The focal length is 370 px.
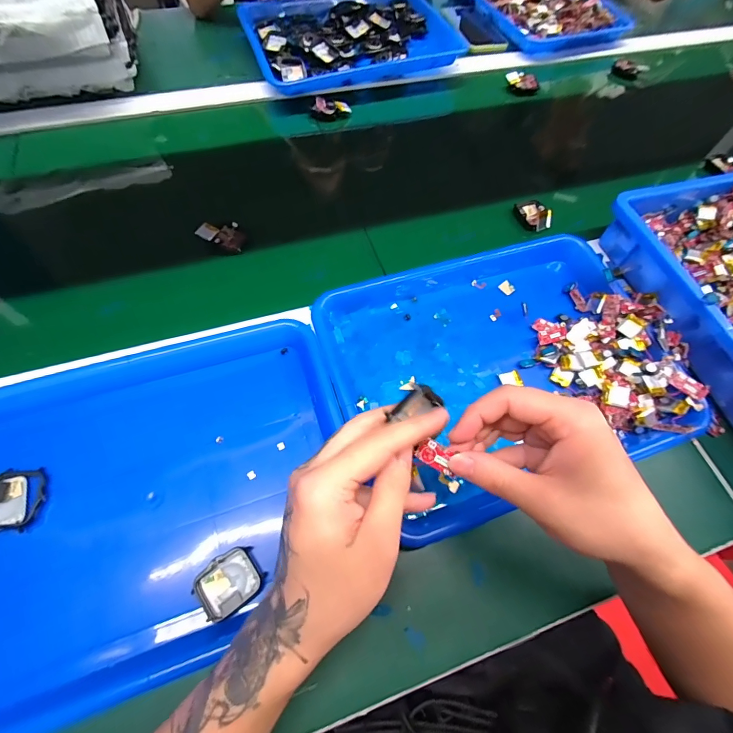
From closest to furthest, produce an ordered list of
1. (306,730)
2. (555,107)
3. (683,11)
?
(306,730) < (683,11) < (555,107)

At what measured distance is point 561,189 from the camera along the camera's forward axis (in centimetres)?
123.4

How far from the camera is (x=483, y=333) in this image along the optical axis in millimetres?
400

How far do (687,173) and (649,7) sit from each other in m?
0.51

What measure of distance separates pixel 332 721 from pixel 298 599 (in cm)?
14.6

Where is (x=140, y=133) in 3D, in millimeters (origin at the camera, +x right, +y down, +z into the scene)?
(-351, -361, 579)

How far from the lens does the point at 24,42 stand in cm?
45.5

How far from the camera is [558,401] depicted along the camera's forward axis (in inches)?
8.35

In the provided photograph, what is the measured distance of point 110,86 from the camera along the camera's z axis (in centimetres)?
54.0

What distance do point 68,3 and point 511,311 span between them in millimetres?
640

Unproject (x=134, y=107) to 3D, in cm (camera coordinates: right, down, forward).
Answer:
(-33.9, -38.0, 54.6)

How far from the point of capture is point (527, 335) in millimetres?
400

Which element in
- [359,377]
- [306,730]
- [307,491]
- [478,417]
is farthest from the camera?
[359,377]

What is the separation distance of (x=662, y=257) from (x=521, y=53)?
53.0 centimetres

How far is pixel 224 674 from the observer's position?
19.1cm

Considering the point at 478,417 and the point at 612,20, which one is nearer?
the point at 478,417

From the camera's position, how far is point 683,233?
453mm

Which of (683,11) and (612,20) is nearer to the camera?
(612,20)

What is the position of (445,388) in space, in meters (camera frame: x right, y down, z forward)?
(0.078, 0.022, 0.366)

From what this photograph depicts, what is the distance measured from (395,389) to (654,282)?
309 millimetres

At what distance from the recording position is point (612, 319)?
39.9 centimetres

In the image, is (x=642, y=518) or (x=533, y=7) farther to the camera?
(x=533, y=7)

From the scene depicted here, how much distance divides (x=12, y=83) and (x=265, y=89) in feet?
1.07
